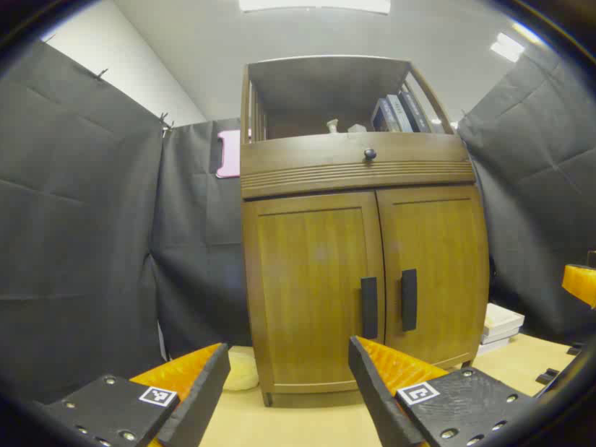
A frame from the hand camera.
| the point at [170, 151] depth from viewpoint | 1.23 m |
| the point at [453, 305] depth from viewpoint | 0.41 m |
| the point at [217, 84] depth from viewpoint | 2.39 m |
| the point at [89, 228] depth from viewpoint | 0.66 m |
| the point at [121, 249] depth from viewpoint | 0.81 m |
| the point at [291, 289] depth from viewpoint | 0.46 m |
